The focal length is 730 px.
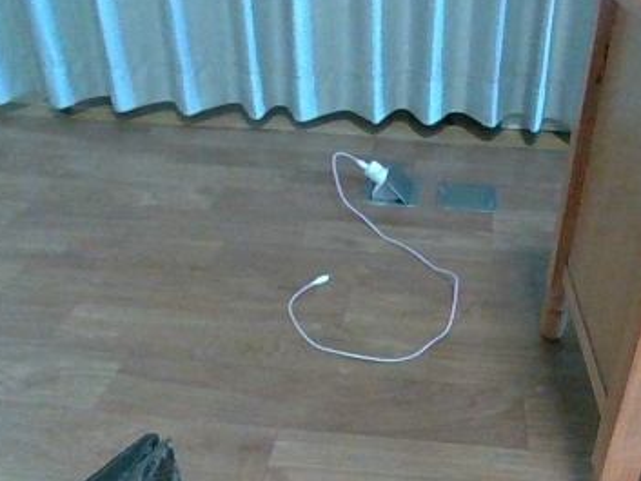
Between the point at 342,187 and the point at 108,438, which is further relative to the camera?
the point at 342,187

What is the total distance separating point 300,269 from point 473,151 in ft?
2.351

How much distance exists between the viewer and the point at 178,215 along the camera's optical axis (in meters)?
1.491

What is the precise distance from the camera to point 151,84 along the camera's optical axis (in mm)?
1943

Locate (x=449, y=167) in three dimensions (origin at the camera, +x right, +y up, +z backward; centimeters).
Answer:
(30.2, 16.8, -169.3)

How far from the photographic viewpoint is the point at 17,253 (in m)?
1.345

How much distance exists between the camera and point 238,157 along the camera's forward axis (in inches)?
69.93

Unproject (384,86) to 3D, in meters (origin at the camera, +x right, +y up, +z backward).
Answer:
(0.164, 0.387, -1.872)

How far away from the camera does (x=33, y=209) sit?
1517 mm

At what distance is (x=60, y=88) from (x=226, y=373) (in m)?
1.214

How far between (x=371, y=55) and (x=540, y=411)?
1136 millimetres

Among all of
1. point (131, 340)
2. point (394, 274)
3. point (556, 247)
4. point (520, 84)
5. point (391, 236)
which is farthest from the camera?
point (520, 84)

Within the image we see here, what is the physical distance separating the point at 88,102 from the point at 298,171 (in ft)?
2.299

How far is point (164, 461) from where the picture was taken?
0.315ft

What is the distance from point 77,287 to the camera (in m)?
1.233

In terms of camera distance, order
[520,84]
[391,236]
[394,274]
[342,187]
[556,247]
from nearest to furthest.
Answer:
[556,247] < [394,274] < [391,236] < [342,187] < [520,84]

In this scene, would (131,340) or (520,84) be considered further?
(520,84)

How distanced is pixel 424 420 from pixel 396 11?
46.00 inches

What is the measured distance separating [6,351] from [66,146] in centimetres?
89.4

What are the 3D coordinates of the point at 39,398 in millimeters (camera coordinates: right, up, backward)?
(-369, -209, -975)

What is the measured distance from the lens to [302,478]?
82.2 centimetres

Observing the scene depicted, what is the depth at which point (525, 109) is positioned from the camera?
1.845 metres
